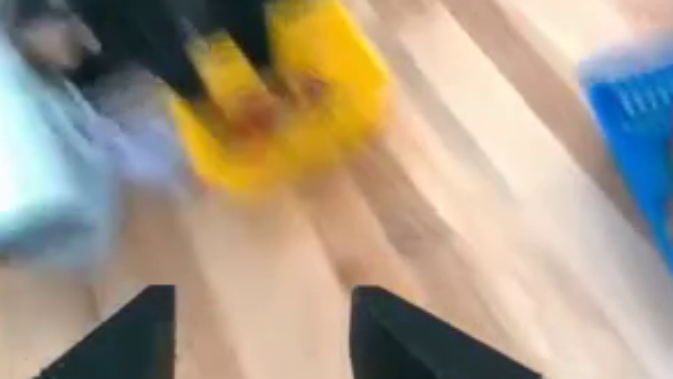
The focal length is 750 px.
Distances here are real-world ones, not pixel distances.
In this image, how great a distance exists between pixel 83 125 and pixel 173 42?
0.262 m

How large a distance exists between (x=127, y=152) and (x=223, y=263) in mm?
127

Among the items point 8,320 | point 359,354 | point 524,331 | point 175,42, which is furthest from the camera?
point 8,320

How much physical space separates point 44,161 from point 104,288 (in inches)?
4.73

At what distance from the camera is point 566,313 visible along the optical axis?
0.482 m

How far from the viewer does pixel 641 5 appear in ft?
1.908

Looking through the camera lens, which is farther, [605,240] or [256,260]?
[256,260]

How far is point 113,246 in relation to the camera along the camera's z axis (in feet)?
1.973

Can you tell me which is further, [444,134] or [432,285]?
[444,134]

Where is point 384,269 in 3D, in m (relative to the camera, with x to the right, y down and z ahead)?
(0.030, 0.055, 0.528)

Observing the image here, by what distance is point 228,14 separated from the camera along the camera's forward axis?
390 mm

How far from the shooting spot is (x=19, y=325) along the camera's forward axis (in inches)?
23.11

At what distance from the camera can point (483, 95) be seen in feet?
1.903

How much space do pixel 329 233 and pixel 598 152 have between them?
0.185 m

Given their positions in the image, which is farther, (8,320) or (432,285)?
(8,320)

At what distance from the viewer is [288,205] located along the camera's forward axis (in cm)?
57.7

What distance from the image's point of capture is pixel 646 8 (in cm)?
58.1

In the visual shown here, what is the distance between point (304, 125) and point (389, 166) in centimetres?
7.7

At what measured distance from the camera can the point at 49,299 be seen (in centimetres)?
59.1

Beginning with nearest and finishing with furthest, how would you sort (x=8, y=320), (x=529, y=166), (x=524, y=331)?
(x=524, y=331)
(x=529, y=166)
(x=8, y=320)

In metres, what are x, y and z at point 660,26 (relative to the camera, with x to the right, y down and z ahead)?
(0.220, -0.114, 0.569)

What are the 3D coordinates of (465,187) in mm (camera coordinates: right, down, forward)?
(86, -2, 545)

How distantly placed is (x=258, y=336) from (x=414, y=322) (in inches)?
17.58
